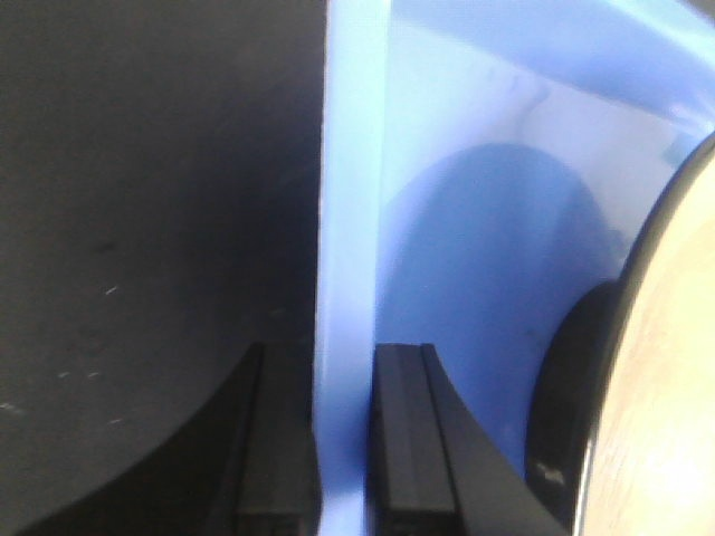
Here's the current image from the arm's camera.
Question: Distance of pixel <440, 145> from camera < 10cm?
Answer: no

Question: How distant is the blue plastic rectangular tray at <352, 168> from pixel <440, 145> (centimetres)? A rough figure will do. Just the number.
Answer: 7

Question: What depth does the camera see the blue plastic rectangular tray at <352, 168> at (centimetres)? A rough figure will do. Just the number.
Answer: 11

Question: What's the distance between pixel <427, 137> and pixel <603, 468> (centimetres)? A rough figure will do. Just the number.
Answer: 12

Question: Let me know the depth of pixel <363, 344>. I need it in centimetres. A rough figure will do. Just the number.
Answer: 10

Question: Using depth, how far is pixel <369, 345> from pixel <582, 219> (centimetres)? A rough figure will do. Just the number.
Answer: 13

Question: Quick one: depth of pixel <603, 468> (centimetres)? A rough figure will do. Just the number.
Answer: 18

